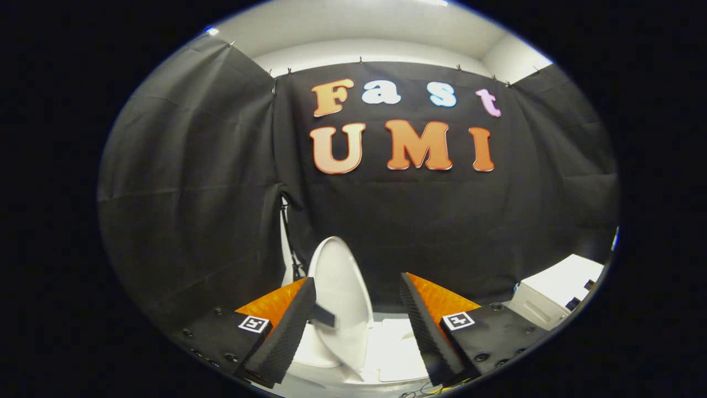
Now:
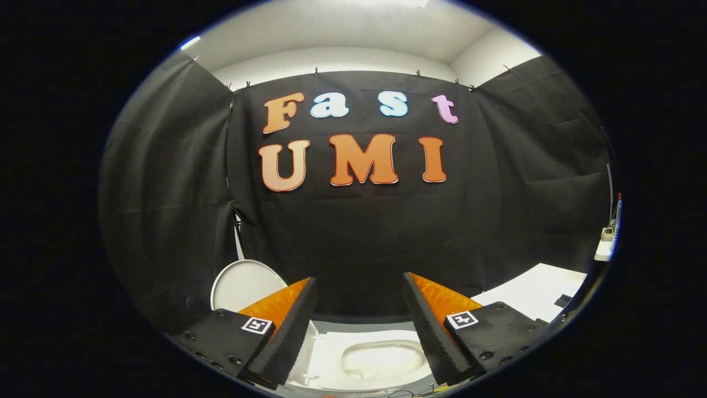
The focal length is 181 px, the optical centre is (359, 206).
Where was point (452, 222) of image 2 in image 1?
[497, 211]
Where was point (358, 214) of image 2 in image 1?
[413, 199]
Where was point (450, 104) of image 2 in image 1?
[493, 98]
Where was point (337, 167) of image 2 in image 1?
[394, 151]
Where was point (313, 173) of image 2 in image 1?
[369, 156]
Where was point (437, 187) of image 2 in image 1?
[485, 176]
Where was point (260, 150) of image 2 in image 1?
[312, 132]
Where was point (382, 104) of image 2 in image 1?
[432, 94]
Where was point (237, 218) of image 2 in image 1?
[284, 201]
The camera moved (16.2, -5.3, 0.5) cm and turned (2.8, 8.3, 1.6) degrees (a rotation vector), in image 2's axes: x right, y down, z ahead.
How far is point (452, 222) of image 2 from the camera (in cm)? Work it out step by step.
Match in image 1: (497, 211)
Lens distortion: too large to triangulate
Depth by eye ~ 103.3 cm
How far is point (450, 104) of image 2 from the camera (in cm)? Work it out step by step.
Match in image 1: (493, 98)
Lens distortion: too large to triangulate
Depth by eye ~ 96.2 cm
